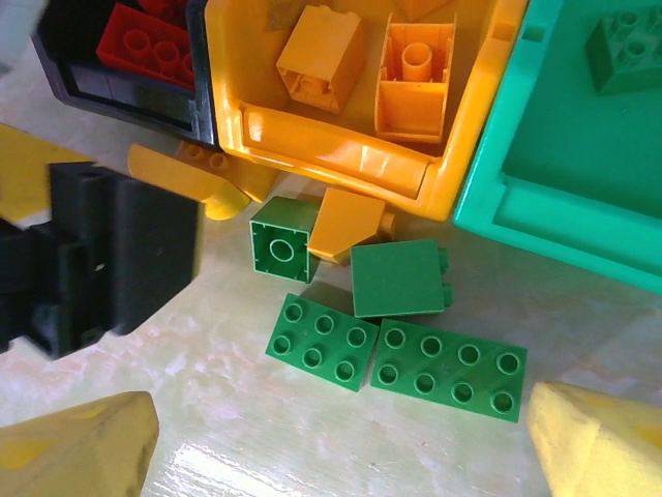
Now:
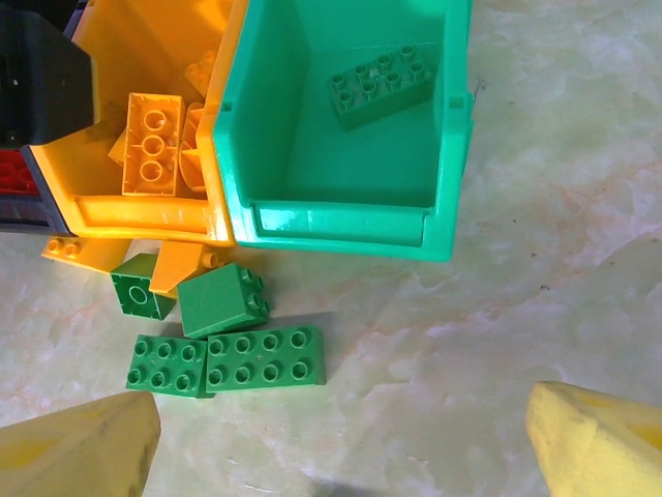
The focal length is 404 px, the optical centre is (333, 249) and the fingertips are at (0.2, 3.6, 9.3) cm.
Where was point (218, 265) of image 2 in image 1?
[398, 235]
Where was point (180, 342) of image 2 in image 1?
[344, 318]
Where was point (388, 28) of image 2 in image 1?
out of view
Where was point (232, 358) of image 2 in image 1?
[412, 358]
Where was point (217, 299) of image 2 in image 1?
[405, 281]
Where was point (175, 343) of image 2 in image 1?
[338, 318]
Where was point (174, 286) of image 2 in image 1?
[343, 250]
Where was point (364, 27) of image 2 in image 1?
out of view
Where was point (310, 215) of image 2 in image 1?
[582, 217]
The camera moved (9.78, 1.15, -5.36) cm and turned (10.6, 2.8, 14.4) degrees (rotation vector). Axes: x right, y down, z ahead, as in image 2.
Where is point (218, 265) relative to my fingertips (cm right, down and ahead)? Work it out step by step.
In image 1: (398, 235)
Lens distortion: small
Without the rotation = (398, 235) rotated by (-10.6, -2.8, -14.4) degrees = (382, 296)
Disparity in x = 382 - 218 = 164 px
Pixels from centre = 382 - 333 = 49 px
Depth = (focal length * move right - pixels from centre * move ahead) / disparity = (404 * 9.78 - 49 * (-5.36)) / 164 = (3951.12 - (-262.64)) / 164 = 4213.76 / 164 = 25.7 cm
Right of the camera = (x - centre x) * depth / focal length = (218 - 333) * 25.7 / 404 = -7.3 cm
Down from the camera = (y - centre y) * depth / focal length = (265 - 249) * 25.7 / 404 = 1.0 cm
Offset = (right, down, depth) - fingertips = (-7.3, 1.0, 25.7) - (0.2, 3.6, 9.3) = (-7.5, -2.6, 16.4) cm
If I closed now, would that point be between the fingertips? no
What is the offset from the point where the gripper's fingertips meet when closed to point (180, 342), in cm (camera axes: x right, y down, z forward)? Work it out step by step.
In image 1: (344, 318)
Lens distortion: small
Without the rotation = (344, 318) rotated by (-10.6, -2.8, -14.4) degrees = (352, 395)
Disparity in x = 352 - 180 = 172 px
Pixels from centre = 352 - 333 = 19 px
Depth = (focal length * move right - pixels from centre * move ahead) / disparity = (404 * 9.78 - 19 * (-5.36)) / 172 = (3951.12 - (-101.84)) / 172 = 4052.96 / 172 = 23.6 cm
Right of the camera = (x - centre x) * depth / focal length = (180 - 333) * 23.6 / 404 = -8.9 cm
Down from the camera = (y - centre y) * depth / focal length = (342 - 249) * 23.6 / 404 = 5.4 cm
Offset = (right, down, depth) - fingertips = (-8.9, 5.4, 23.6) - (0.2, 3.6, 9.3) = (-9.1, 1.8, 14.3) cm
If I closed now, would that point be between the fingertips? no
